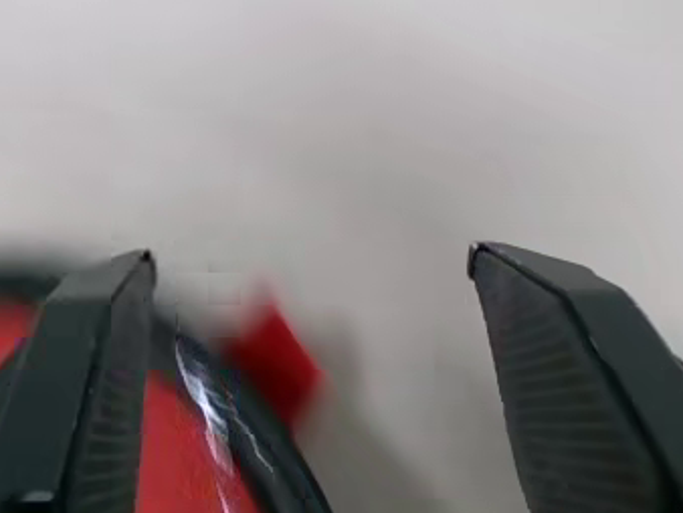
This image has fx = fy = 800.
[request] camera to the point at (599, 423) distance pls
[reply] 75mm
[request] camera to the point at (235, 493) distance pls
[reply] 140mm
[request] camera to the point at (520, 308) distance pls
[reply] 93mm
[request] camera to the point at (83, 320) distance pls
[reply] 76mm
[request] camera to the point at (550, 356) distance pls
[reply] 85mm
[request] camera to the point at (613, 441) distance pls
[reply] 73mm
